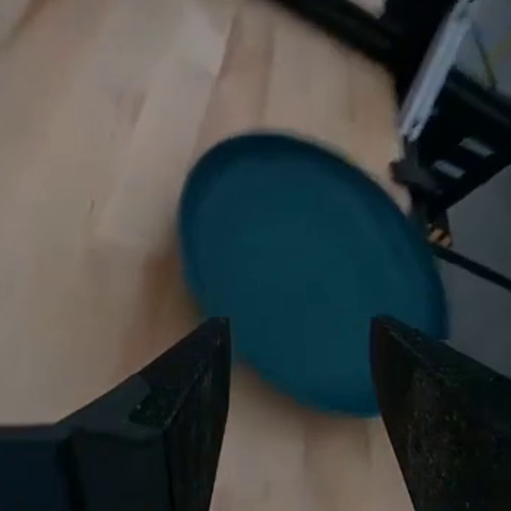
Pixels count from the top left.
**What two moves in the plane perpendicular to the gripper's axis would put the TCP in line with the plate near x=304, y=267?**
right: 1.7 centimeters / down: 5.9 centimeters

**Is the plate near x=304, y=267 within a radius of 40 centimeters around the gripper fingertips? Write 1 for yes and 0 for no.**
1

